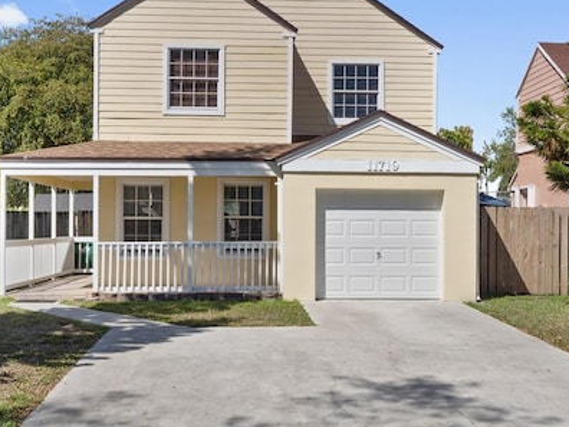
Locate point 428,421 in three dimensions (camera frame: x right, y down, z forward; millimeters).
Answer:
(1305, 1886, 6351)

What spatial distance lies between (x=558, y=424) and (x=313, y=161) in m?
8.38

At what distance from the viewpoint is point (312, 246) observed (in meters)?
14.0

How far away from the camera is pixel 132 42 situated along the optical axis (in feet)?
52.2

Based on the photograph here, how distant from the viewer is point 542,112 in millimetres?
11858

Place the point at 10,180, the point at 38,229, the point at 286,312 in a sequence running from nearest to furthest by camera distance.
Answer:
the point at 286,312, the point at 38,229, the point at 10,180

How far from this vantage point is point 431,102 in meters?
17.6

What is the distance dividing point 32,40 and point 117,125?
28014 mm

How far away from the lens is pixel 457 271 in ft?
46.6

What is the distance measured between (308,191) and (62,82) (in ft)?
84.5

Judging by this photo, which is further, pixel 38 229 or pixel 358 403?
pixel 38 229

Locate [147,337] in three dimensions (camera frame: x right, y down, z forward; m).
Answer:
(-2.03, 1.83, 10.28)

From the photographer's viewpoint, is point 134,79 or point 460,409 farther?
point 134,79

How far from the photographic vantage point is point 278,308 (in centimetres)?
1305

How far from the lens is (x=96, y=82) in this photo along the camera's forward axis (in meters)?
15.9

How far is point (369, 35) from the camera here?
17.7 meters

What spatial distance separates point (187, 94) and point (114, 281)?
15.0 feet

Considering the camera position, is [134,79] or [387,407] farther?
[134,79]

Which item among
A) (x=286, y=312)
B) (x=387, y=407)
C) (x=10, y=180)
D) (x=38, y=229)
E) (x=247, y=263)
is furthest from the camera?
(x=10, y=180)

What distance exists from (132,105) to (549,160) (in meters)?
9.04

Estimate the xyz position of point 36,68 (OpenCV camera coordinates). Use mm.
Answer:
(-13151, -7698, 36809)

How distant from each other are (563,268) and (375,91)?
609cm

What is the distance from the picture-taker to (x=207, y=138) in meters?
16.1
